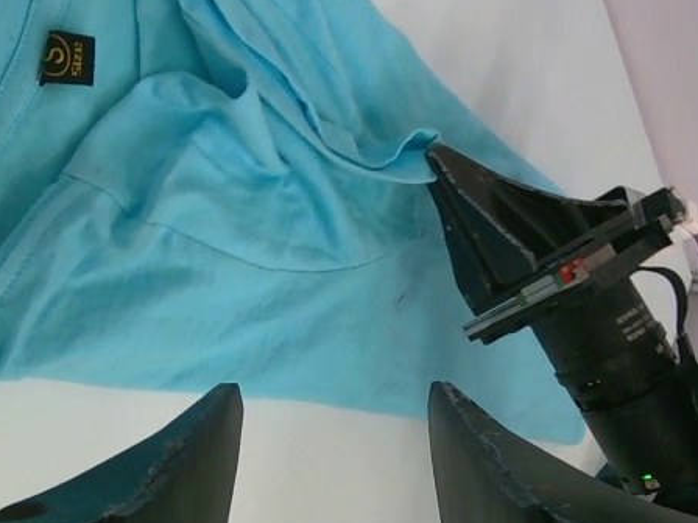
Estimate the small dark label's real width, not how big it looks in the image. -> About 1.5 cm across.
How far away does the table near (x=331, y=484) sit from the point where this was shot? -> The camera is 35.7 cm from the table.
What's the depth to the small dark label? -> I'd say 19.7 cm.
